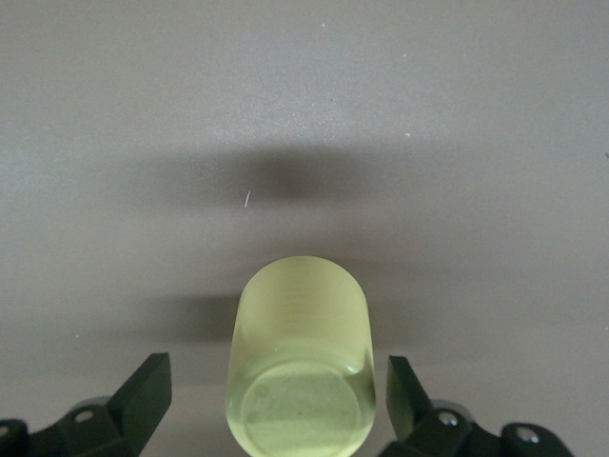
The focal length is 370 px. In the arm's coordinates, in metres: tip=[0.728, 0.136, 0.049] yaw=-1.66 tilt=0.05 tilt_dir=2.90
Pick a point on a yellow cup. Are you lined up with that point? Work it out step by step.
Yellow cup: at (301, 390)
Spot straight below the gripper: (282, 364)
Gap right in the image: about 0.009 m
Gap up in the image: about 0.009 m, after correcting for the viewing angle (in raw pixels, the point is below the landing spot)
Image right, in the arm's axes = (cos(yaw), sin(yaw)) = (cos(-1.66), sin(-1.66)) = (-0.089, -0.996)
Image up, in the arm's axes = (-sin(yaw), cos(yaw)) = (0.996, -0.089)
Move = gap right * image right + gap up * image up = 0.009 * (-0.089, -0.996) + 0.009 * (0.996, -0.089) = (0.008, -0.010) m
New position = tip + move = (0.728, 0.136) + (0.008, -0.010) = (0.736, 0.126) m
Length of the move = sqrt(0.008^2 + (-0.010)^2) = 0.013 m
Lined up (within 0.02 m)? 0.013 < 0.02, so yes
